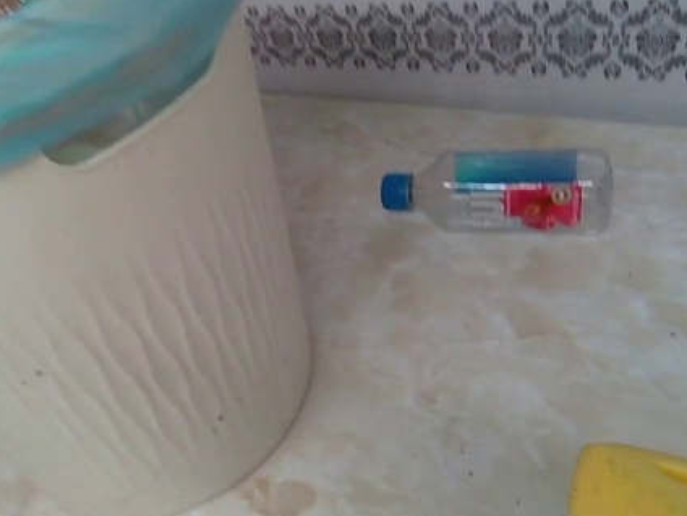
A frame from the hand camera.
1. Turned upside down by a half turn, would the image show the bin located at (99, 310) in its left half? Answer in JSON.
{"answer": "no"}
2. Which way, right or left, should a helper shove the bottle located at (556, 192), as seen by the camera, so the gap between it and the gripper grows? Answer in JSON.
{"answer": "right"}
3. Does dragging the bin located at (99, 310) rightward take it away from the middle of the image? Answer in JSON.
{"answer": "no"}
